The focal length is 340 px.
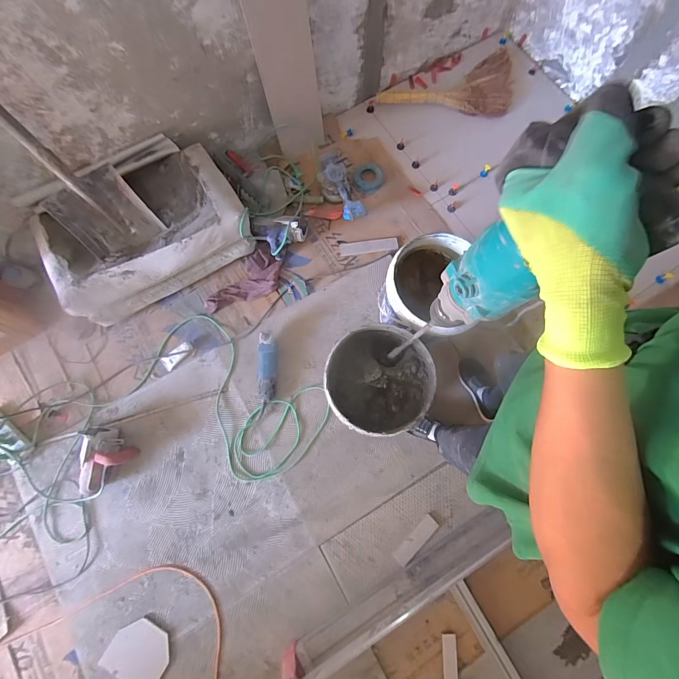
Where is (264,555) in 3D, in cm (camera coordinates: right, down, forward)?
(-23.8, 69.1, 112.5)

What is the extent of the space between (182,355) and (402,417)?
802 millimetres

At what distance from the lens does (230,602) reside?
42.50 inches

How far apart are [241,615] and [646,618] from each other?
121.4 centimetres

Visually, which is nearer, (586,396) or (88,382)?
(586,396)

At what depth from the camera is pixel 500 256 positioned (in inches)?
12.29

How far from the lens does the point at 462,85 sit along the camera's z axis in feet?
4.991

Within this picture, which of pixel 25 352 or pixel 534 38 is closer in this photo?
pixel 25 352

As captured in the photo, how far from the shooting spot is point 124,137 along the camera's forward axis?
1.071 meters

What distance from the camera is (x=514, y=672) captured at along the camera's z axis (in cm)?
101.3

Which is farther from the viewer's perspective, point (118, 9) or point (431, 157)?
point (431, 157)

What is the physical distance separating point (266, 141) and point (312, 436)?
1.181m

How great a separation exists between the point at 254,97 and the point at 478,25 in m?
1.163

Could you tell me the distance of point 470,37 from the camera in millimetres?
1569

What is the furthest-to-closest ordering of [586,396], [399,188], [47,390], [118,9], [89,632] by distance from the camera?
[399,188], [47,390], [89,632], [118,9], [586,396]

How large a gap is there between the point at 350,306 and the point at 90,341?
92.7 centimetres

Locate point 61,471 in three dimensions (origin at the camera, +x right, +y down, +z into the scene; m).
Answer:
(-0.888, 0.423, 1.137)

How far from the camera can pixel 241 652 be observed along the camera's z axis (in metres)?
1.041

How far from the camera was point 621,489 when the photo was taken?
21.6cm

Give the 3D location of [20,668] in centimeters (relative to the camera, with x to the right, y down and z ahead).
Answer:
(-88.7, 91.6, 100.4)

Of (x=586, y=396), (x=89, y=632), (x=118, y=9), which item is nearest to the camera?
(x=586, y=396)

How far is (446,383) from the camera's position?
4.073 feet

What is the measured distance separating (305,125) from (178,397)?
1.166 metres
